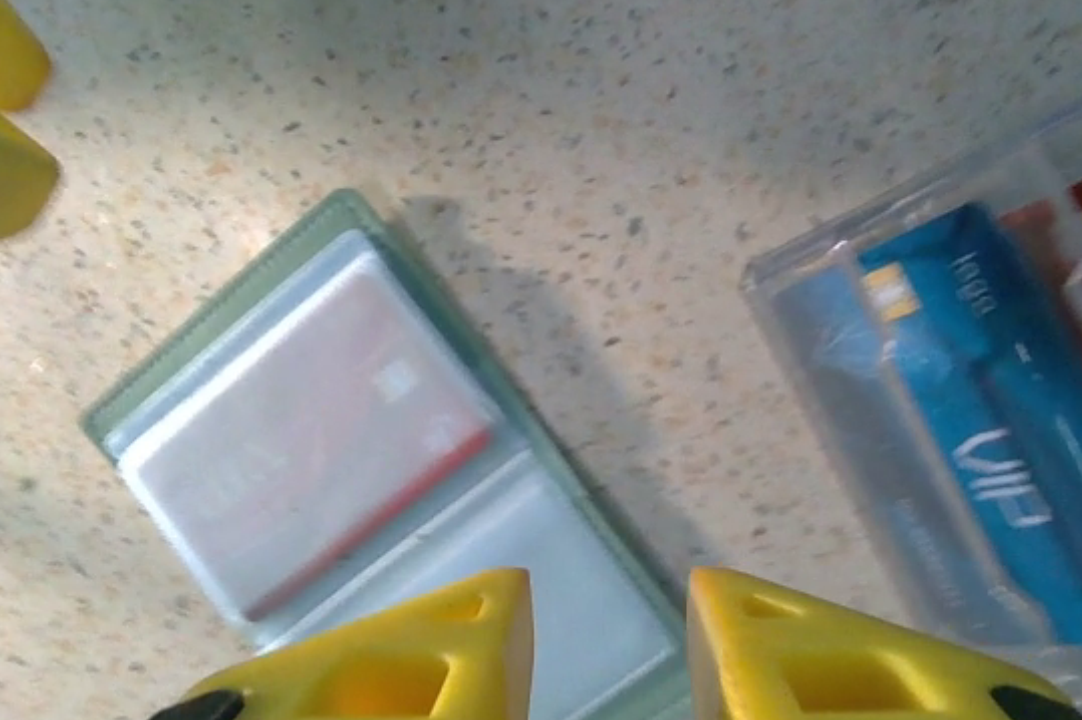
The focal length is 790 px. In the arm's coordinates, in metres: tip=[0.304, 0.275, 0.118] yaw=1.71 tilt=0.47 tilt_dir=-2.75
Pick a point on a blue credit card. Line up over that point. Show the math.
Blue credit card: pixel (1042, 460)
Spot straight below the gripper: (659, 451)
Gap right in the image ~ 0.075 m
Gap up in the image ~ 0.006 m
Image right, in the arm's axes = (cos(yaw), sin(yaw)) = (cos(1.71), sin(1.71)) = (-0.139, 0.990)
Image up, in the arm's axes = (-sin(yaw), cos(yaw)) = (-0.990, -0.139)
Move = gap right * image right + gap up * image up = 0.075 * (-0.139, 0.990) + 0.006 * (-0.990, -0.139) = (-0.016, 0.073) m
Goal = tip + move = (0.304, 0.275) + (-0.016, 0.073) = (0.288, 0.348) m
Distance to move = sqrt((-0.016)**2 + 0.073**2) = 0.075 m
Lined up before the move (within 0.02 m)? 0.075 >= 0.02, so no
